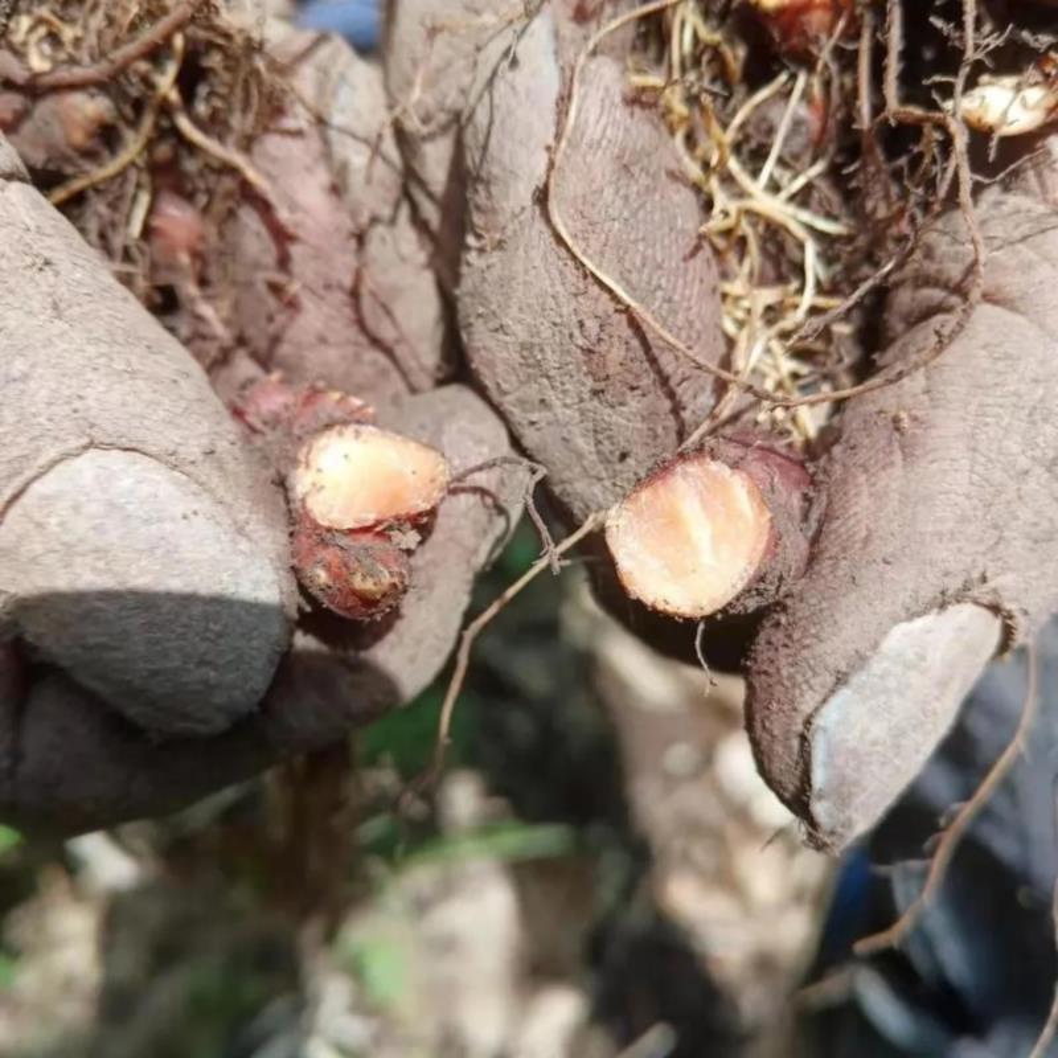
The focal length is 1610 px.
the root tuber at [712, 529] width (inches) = 0.5
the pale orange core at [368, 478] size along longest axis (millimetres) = 12
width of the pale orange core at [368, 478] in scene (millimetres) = 7
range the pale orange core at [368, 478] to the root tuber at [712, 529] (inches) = 1.0
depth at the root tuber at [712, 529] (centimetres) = 11.4
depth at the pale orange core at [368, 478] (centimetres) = 12.0
